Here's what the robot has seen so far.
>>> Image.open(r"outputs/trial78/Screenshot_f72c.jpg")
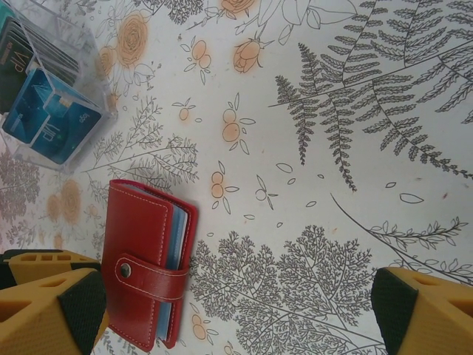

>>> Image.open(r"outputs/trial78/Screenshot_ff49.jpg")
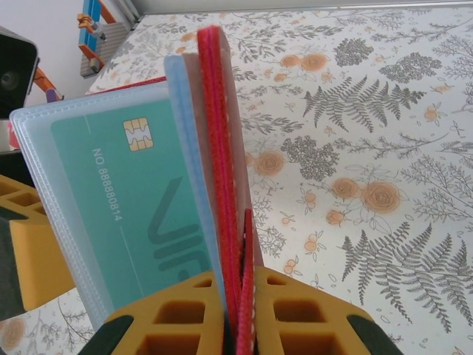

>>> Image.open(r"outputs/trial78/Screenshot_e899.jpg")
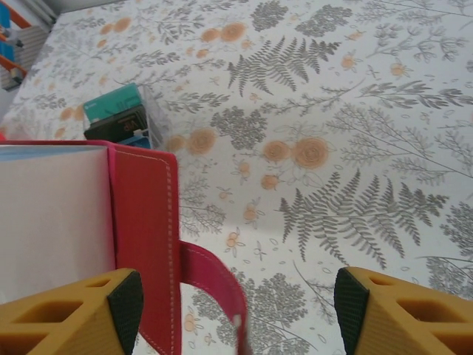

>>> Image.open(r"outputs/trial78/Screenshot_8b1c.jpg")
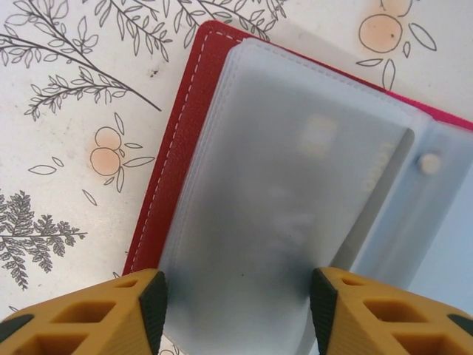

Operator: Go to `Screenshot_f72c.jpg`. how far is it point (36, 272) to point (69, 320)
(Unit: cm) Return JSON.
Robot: {"result_cm": 17.8}
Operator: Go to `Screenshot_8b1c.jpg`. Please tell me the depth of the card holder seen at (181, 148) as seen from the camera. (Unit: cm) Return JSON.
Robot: {"result_cm": 8.9}
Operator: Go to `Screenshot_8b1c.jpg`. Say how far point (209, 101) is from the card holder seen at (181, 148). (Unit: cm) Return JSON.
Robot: {"result_cm": 1.6}
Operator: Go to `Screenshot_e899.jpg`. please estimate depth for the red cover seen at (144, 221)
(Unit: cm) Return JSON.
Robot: {"result_cm": 14.2}
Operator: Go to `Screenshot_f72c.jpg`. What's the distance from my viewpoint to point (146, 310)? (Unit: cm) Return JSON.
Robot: {"result_cm": 19.3}
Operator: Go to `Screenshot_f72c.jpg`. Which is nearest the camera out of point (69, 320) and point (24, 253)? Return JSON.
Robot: {"result": "point (69, 320)"}
